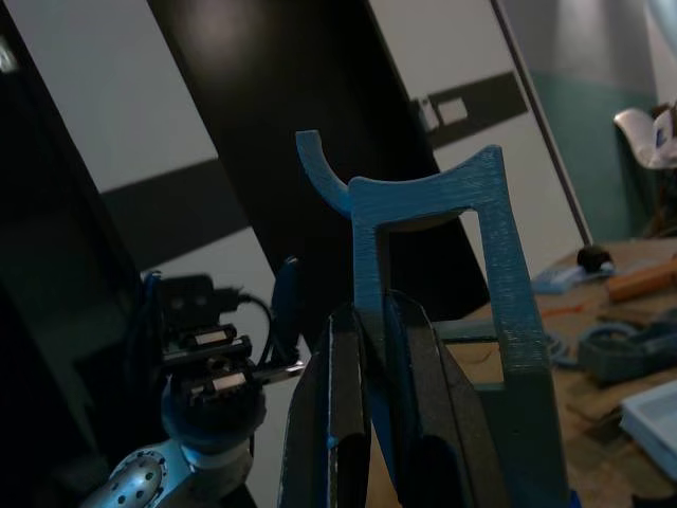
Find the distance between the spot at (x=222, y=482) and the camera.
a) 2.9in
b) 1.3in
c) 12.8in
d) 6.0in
c)
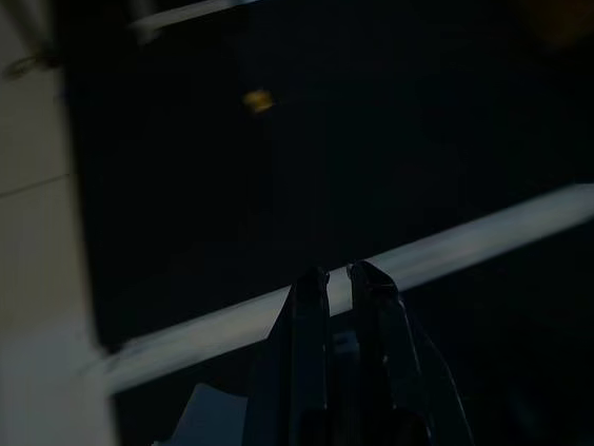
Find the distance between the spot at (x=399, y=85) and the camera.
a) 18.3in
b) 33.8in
b)
